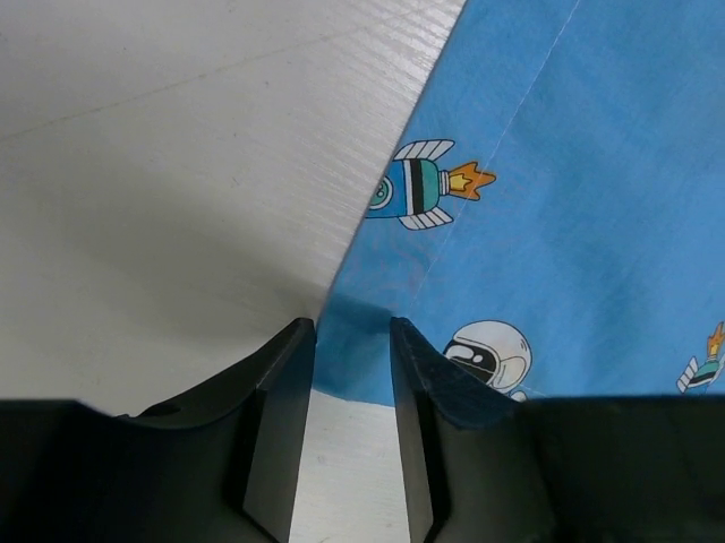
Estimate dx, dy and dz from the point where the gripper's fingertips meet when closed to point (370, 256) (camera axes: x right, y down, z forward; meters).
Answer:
(0.008, -0.023, -0.009)

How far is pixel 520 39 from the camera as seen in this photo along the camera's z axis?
0.123 m

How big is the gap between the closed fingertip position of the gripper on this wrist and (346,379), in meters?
0.021

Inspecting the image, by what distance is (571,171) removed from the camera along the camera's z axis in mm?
139

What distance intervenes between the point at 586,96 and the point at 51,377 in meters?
0.188

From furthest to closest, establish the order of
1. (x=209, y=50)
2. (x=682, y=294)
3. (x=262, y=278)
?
1. (x=682, y=294)
2. (x=262, y=278)
3. (x=209, y=50)

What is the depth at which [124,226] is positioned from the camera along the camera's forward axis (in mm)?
128

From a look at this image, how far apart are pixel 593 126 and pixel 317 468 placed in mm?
154

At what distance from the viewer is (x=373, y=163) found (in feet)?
0.432

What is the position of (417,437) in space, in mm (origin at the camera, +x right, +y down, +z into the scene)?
(10, 31, 85)

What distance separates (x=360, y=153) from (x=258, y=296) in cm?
5.5

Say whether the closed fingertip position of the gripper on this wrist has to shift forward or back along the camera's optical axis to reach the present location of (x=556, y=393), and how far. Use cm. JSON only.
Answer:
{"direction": "forward", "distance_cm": 2.3}

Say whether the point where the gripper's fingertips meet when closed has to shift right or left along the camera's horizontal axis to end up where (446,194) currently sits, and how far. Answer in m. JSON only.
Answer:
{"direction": "right", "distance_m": 0.031}

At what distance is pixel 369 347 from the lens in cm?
15.2

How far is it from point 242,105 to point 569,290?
0.400 feet

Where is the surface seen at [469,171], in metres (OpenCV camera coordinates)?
(0.032, -0.032, 0.135)

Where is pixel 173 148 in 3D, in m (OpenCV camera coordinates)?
(-0.053, -0.036, 0.122)

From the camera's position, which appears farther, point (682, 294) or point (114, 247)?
point (682, 294)

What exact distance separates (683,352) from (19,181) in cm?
23.4

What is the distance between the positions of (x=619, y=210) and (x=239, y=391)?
0.132 m

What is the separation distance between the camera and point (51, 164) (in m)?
0.119

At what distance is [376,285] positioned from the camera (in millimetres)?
144

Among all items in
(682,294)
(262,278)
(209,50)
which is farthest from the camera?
(682,294)

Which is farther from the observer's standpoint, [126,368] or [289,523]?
[126,368]

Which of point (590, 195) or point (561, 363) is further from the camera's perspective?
point (561, 363)

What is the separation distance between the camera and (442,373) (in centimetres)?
9.4

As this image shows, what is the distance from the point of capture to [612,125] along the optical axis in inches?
5.31
